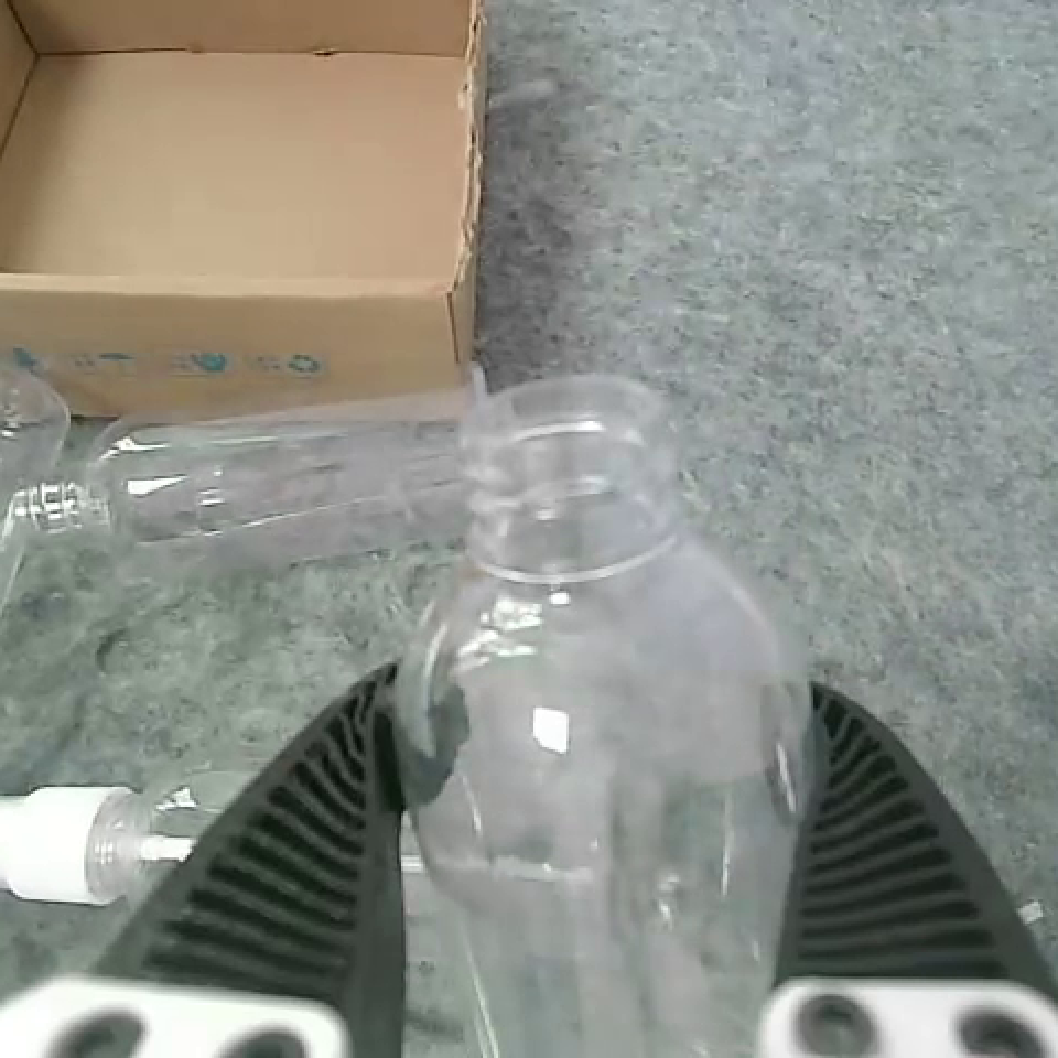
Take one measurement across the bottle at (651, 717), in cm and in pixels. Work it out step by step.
Real size ≈ 5.0 cm
Edge pixels: (397, 717), (810, 717)
Apparent size = 810 - 397 = 413 px
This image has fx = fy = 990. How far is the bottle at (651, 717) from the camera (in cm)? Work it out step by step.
Distance = focal length × real size / apparent size = 990 × 5.0 / 413 = 12.0 cm
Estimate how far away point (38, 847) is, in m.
0.201
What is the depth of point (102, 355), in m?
0.245
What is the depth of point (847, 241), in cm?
30.9
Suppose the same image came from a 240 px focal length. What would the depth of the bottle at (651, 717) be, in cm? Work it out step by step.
Distance = focal length × real size / apparent size = 240 × 5.0 / 413 = 2.9 cm
